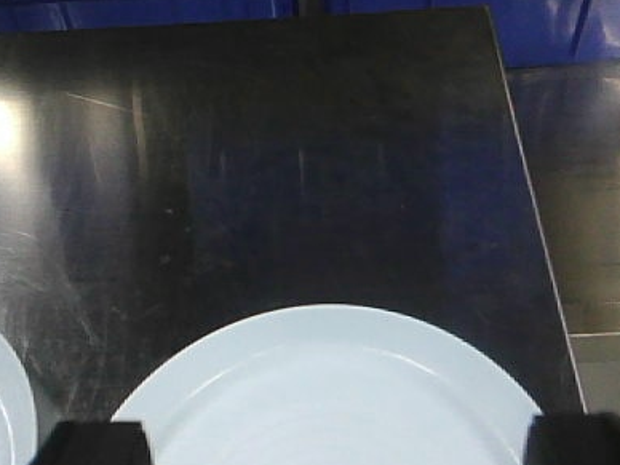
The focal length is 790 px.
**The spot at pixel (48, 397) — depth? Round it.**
33 cm from the camera.

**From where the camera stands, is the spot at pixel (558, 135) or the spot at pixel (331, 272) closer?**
I'd say the spot at pixel (331, 272).

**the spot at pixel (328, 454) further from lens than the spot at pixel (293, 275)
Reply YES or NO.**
NO

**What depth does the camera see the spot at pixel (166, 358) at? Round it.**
Somewhere near 34 cm.

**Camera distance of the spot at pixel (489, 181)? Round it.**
Roughly 39 cm from the viewpoint.

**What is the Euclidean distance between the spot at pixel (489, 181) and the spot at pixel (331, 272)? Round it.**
They're about 10 cm apart.

